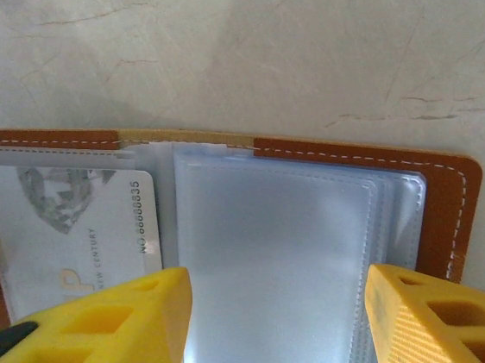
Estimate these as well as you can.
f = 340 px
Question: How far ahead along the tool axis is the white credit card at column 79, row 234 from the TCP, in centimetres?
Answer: 1.8 centimetres.

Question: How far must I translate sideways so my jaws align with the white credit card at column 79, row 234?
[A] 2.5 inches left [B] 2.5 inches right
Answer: A

